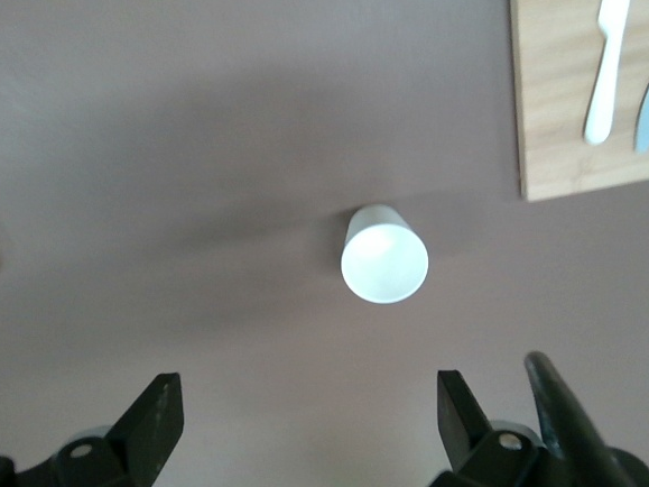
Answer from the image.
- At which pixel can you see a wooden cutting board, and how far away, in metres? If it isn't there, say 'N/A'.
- <558, 71>, 0.389 metres
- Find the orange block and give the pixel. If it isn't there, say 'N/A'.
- N/A
